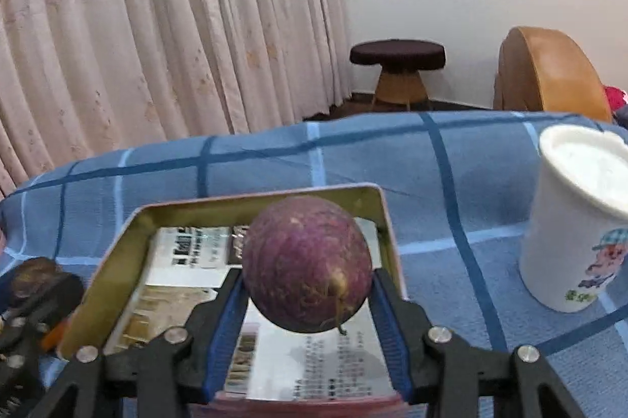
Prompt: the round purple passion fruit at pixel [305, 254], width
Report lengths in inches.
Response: 1.7

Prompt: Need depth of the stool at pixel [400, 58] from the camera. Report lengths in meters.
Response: 1.626

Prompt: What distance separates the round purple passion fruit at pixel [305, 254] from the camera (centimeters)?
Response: 9.1

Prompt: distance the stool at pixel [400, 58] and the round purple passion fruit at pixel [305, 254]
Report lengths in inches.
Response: 72.2

